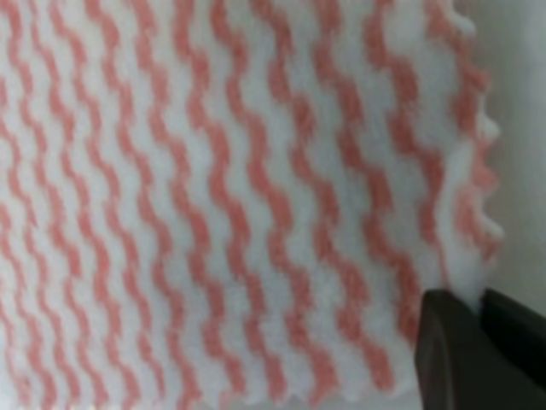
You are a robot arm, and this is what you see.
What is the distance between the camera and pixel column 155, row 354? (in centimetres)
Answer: I'd say 16.9 cm.
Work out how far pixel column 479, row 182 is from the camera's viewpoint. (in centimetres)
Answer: About 11.6 cm from the camera.
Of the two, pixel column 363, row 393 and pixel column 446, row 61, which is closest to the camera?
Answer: Closer: pixel column 446, row 61
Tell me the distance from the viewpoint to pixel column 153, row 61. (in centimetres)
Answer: Pixel column 153, row 61 sits about 15.4 cm away.
